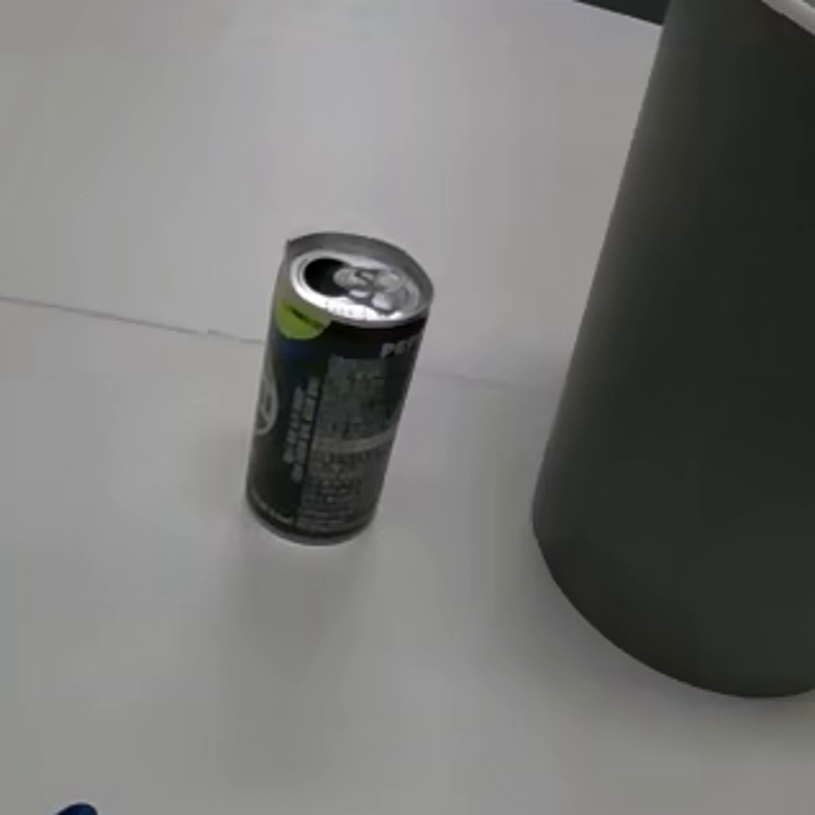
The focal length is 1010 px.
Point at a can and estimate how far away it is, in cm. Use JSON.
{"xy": [342, 337], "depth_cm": 31.9}
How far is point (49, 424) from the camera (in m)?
0.395
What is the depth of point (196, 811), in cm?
30.4
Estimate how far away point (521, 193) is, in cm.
63.6
